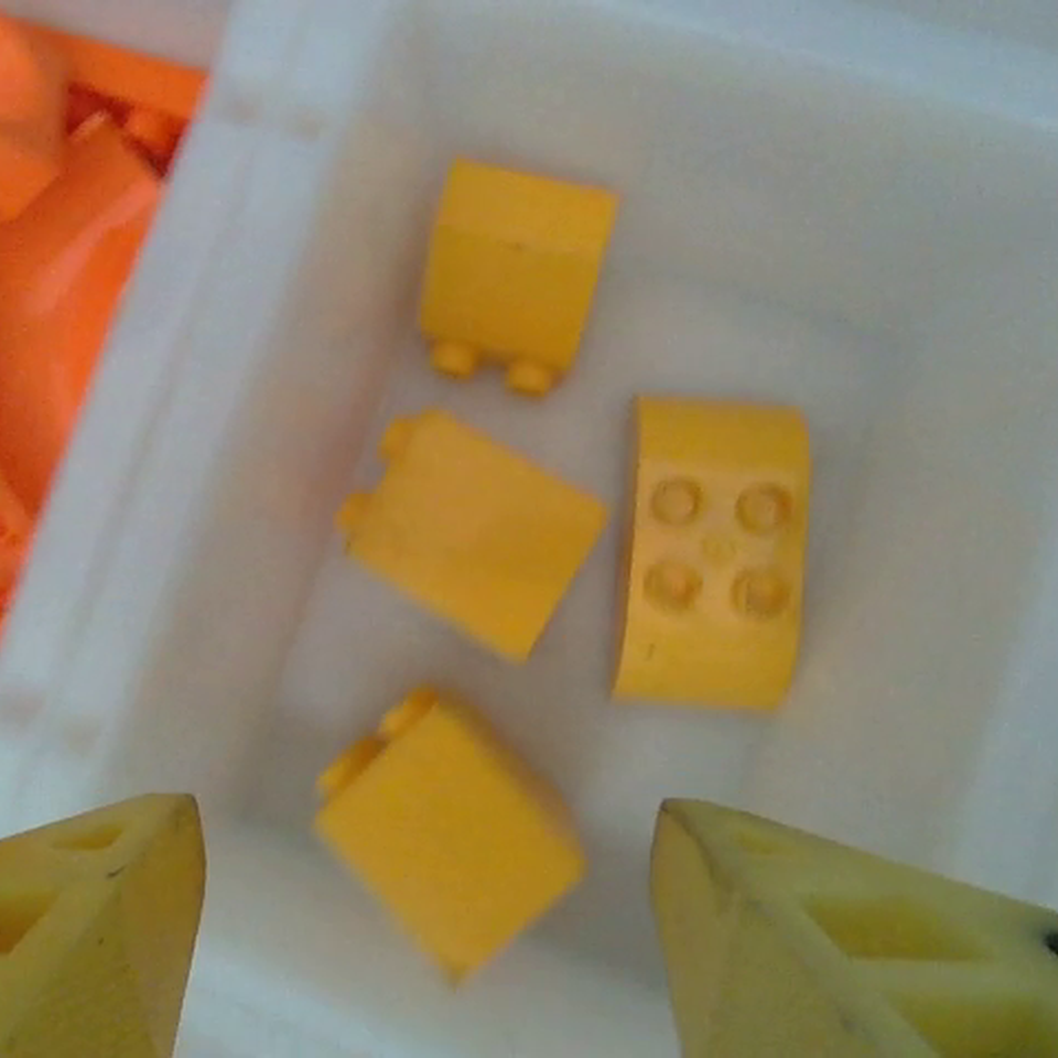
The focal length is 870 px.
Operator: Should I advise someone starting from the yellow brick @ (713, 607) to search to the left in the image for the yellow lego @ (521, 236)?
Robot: yes
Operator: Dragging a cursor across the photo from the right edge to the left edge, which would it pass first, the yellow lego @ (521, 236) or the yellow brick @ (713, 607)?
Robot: the yellow brick
